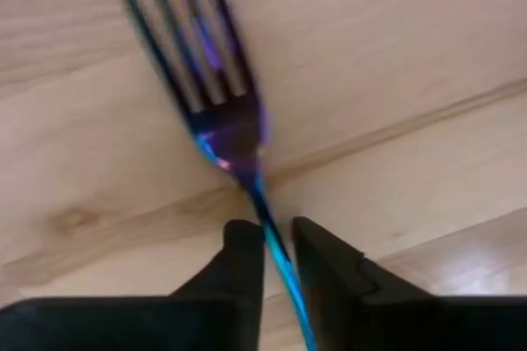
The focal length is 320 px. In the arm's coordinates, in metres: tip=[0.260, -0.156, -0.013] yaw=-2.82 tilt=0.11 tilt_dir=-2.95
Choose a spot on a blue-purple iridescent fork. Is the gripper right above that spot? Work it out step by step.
Blue-purple iridescent fork: at (226, 107)
Where the gripper would land: (275, 228)
Error right in the image ≈ -0.016 m
Error up in the image ≈ 0.044 m
Image right, in the arm's axes = (cos(yaw), sin(yaw)) = (cos(-2.82), sin(-2.82)) = (-0.949, -0.316)
Image up, in the arm's axes = (-sin(yaw), cos(yaw)) = (0.316, -0.949)
Move = error right × image right + error up × image up = -0.016 × (-0.949, -0.316) + 0.044 × (0.316, -0.949) = (0.029, -0.037) m
Goal = tip + move = (0.260, -0.156) + (0.029, -0.037) = (0.289, -0.193) m
Distance to move = √(0.029² + (-0.037)²) = 0.047 m
Lined up (within 0.02 m)? 0.047 ≥ 0.02, so no
